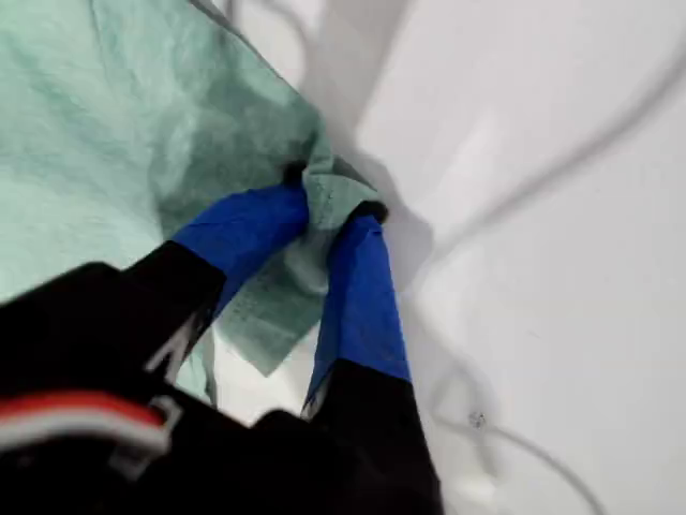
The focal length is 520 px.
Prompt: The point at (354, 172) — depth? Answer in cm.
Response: It's about 17.5cm away.

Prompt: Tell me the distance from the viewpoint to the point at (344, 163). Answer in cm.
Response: 17.5cm, roughly.

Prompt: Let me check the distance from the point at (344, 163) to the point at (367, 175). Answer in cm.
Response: That's roughly 0.9cm.

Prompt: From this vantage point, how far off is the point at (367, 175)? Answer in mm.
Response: The depth is 175mm.

